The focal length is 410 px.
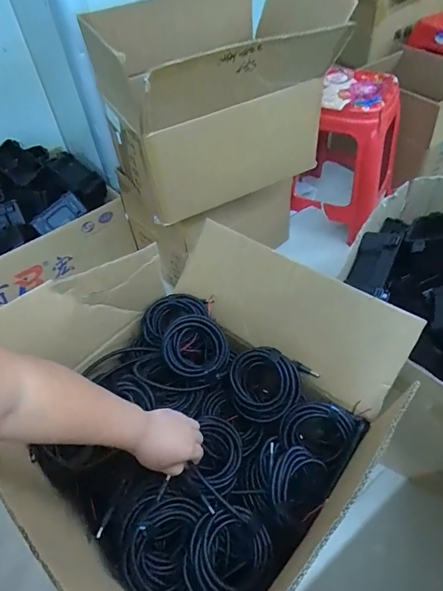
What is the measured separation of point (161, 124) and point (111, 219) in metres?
0.54

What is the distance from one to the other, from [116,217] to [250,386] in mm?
796

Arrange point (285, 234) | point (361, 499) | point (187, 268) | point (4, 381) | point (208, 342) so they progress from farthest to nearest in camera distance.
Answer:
point (285, 234)
point (361, 499)
point (187, 268)
point (208, 342)
point (4, 381)

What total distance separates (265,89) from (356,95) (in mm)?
441

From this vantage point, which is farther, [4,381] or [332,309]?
[332,309]

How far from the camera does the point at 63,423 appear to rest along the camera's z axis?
1.281ft

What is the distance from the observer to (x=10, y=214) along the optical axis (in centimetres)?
127.8

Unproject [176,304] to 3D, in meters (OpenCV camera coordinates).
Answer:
(-0.086, 0.017, 0.788)

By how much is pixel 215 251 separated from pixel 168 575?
0.52 metres

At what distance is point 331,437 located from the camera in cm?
71.9

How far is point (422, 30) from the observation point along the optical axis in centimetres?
155.3

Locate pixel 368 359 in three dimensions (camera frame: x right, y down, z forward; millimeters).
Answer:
(232, 102, 646)

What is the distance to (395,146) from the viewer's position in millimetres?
1392

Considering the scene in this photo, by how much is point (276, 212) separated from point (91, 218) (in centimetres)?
59.6

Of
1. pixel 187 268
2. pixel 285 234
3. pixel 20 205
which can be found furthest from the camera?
pixel 285 234

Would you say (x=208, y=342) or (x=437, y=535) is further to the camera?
(x=437, y=535)

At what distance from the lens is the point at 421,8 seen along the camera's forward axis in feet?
4.99

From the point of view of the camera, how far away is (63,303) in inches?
27.45

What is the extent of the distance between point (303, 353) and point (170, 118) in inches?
21.10

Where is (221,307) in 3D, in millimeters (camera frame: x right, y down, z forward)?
(1, 23, 782)

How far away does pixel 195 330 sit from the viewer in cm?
72.4

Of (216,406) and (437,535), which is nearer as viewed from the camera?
(216,406)

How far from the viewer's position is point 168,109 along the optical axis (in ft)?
2.62
